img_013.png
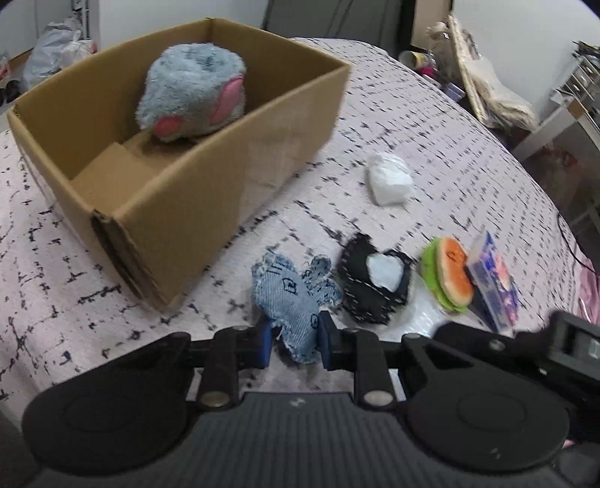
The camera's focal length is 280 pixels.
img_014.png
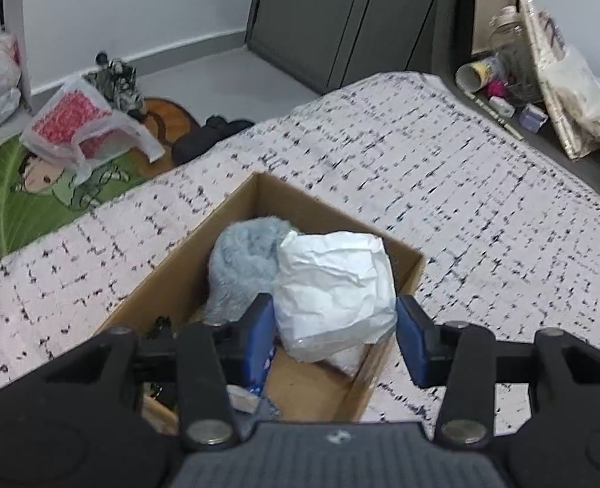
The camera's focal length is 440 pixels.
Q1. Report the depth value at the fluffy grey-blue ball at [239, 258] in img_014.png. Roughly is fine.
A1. The depth is 31 centimetres.

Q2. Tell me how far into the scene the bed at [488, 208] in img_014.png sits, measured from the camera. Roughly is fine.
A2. I'd say 52 centimetres.

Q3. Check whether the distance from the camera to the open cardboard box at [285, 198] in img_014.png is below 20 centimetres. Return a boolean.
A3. False

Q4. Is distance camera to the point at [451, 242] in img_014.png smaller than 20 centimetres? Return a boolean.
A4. False

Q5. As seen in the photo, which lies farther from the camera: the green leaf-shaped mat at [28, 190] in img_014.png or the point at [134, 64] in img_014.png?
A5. My answer is the point at [134, 64] in img_014.png.

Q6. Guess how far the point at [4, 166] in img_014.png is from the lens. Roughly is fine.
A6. 97 centimetres or so.

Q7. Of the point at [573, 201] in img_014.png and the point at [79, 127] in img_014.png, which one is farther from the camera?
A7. The point at [79, 127] in img_014.png is further away.

